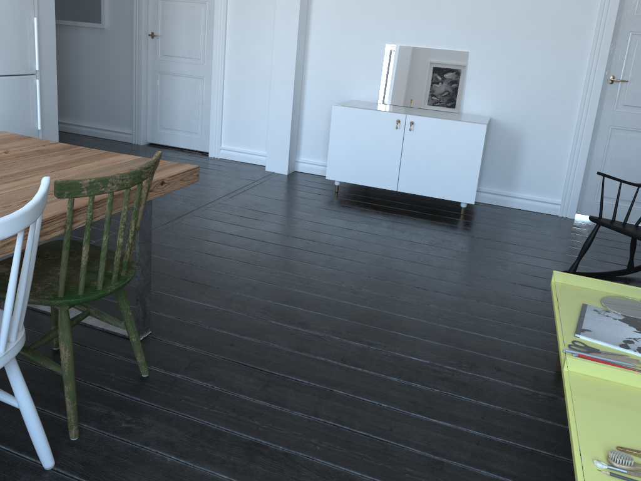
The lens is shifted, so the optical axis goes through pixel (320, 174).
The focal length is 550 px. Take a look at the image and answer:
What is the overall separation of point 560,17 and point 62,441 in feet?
13.8

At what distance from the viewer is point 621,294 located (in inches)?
347

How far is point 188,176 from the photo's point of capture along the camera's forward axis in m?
2.09

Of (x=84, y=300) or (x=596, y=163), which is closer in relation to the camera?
(x=84, y=300)

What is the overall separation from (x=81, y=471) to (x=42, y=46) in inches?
133

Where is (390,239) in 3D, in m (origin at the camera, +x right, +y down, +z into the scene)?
(0.46, 0.43, 3.63)

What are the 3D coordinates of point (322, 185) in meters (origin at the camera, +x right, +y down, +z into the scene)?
(0.01, 0.09, 4.83)

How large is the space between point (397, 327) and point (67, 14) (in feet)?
16.4

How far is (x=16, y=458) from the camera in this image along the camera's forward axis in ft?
5.19

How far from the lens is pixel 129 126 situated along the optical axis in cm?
580

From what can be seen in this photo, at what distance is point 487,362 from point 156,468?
4.46 ft

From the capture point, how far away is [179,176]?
203 cm

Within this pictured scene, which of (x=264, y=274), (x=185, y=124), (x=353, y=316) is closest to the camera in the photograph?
(x=353, y=316)

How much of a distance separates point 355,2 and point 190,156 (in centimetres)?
217

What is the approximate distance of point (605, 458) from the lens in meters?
8.59

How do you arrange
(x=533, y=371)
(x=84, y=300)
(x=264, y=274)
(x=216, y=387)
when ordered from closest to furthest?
(x=84, y=300), (x=216, y=387), (x=533, y=371), (x=264, y=274)

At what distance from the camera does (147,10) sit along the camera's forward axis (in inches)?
216

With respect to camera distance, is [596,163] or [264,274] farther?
[596,163]

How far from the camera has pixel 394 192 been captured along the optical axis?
4790 millimetres

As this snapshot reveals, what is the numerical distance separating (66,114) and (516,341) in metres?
5.32

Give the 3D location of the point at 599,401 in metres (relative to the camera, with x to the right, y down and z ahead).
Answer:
(4.42, 3.60, 8.74)

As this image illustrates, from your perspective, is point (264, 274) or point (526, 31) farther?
point (526, 31)

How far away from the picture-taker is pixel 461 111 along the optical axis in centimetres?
463
